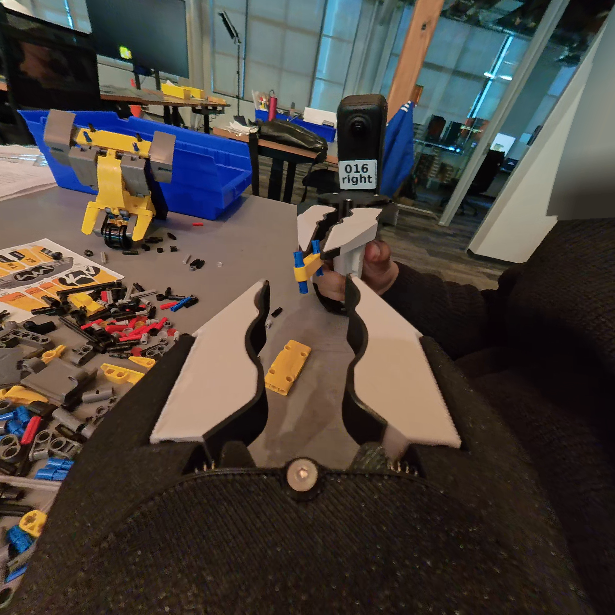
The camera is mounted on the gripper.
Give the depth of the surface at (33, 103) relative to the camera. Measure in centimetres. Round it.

140 centimetres

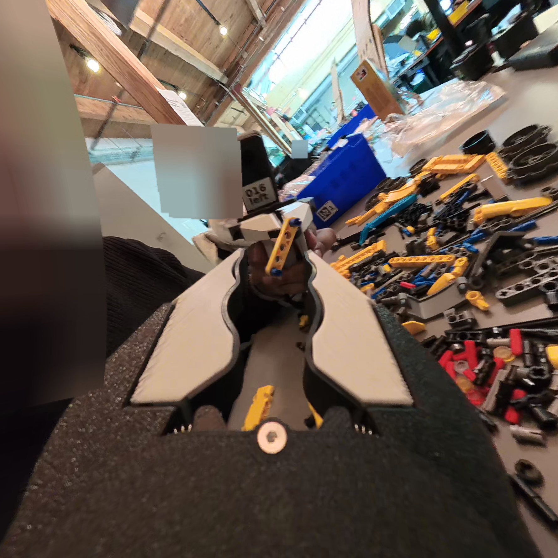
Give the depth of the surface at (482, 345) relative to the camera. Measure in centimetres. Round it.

15 centimetres

